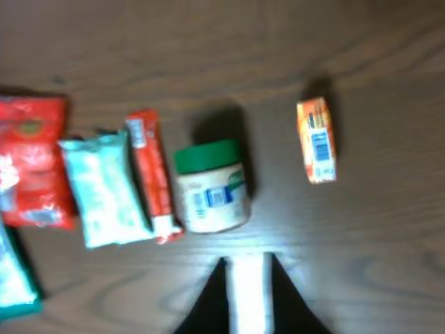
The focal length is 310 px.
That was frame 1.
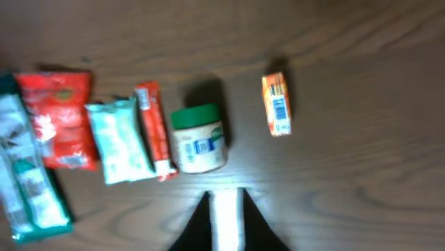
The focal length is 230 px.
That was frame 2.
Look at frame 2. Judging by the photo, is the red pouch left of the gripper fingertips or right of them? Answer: Left
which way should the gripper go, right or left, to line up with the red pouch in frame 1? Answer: Left
